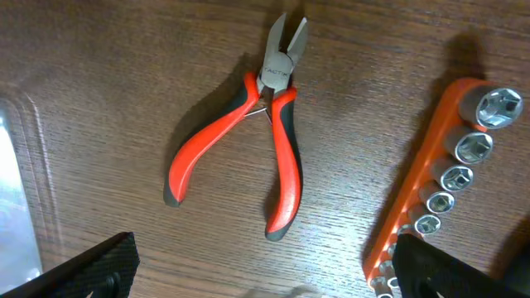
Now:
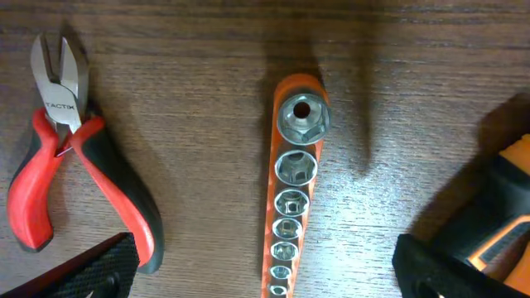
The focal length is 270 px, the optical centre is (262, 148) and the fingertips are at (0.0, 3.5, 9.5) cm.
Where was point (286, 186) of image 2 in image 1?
[457, 164]
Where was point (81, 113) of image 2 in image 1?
[288, 81]
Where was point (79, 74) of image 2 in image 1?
[302, 48]
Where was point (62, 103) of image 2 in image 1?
[279, 69]
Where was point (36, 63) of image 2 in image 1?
[272, 34]
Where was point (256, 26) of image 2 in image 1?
[451, 35]
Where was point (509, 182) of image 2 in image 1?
out of view
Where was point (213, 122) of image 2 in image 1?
[383, 108]
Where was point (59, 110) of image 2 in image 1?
[273, 75]
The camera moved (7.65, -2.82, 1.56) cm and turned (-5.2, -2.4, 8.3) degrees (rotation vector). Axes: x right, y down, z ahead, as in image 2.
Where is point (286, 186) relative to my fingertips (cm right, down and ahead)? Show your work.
Match in image 1: (457, 164)
Lens distortion: small
Corrected for the turn = (457, 164) rotated by (5.2, 2.4, -8.3) degrees = (474, 110)
Parallax in x = 474 - 286 = 188 px
Pixels from centre = 474 - 262 = 212 px
Depth = (focal length * move right - pixels from centre * move ahead) / parallax = (270 * 7.65 - 212 * 1.56) / 188 = (2065.5 - 330.72) / 188 = 1734.78 / 188 = 9.2 cm
Right of the camera = (x - centre x) * depth / focal length = (286 - 262) * 9.2 / 270 = 0.8 cm
Down from the camera = (y - centre y) * depth / focal length = (186 - 148) * 9.2 / 270 = 1.3 cm
Offset = (right, down, depth) - fingertips = (0.8, 1.3, 9.2) - (0.0, 3.5, 9.5) = (0.8, -2.2, -0.3) cm
Between the fingers? no
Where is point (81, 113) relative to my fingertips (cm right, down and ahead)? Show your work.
Match in image 1: (288, 81)
Lens distortion: small
Corrected for the turn = (288, 81) rotated by (5.2, 2.4, -8.3) degrees = (288, 50)
Parallax in x = 288 - 81 = 207 px
Pixels from centre = 288 - 262 = 26 px
Depth = (focal length * move right - pixels from centre * move ahead) / parallax = (270 * 7.65 - 26 * 1.56) / 207 = (2065.5 - 40.56) / 207 = 2024.94 / 207 = 9.8 cm
Right of the camera = (x - centre x) * depth / focal length = (81 - 262) * 9.8 / 270 = -6.6 cm
Down from the camera = (y - centre y) * depth / focal length = (113 - 148) * 9.8 / 270 = -1.3 cm
Offset = (right, down, depth) - fingertips = (-6.6, -1.3, 9.8) - (0.0, 3.5, 9.5) = (-6.6, -4.8, 0.3) cm
Between the fingers? no
